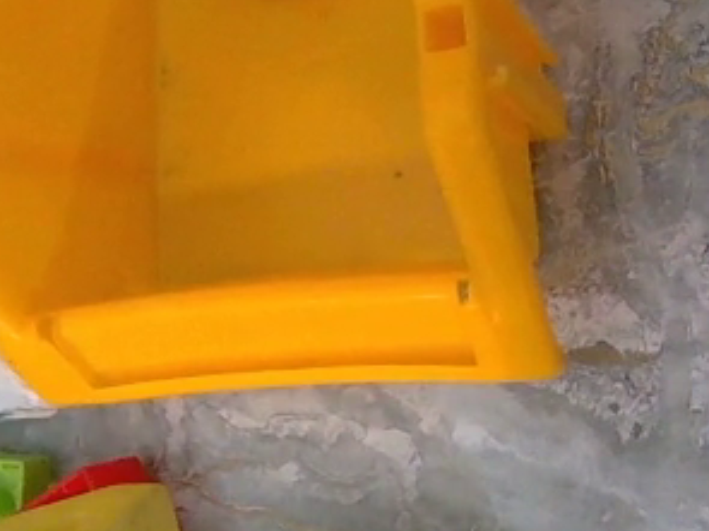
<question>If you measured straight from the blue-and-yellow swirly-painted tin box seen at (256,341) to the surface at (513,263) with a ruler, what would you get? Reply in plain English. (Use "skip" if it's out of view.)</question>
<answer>skip</answer>
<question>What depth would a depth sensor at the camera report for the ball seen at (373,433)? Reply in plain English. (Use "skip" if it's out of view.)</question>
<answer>skip</answer>
